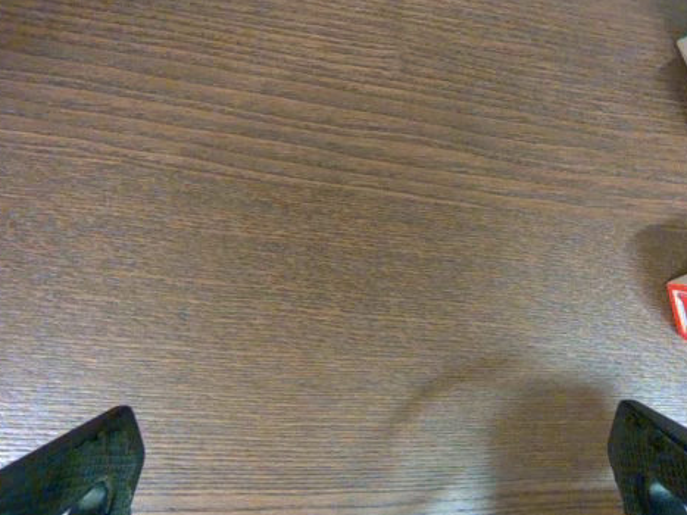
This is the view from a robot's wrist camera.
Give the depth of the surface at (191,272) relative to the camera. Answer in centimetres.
Close to 20.3 cm.

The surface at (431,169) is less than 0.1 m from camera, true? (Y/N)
N

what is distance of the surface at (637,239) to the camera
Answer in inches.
I'd say 8.4 in.

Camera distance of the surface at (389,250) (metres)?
Somewhere near 0.207 m.

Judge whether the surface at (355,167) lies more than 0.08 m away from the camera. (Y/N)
Y

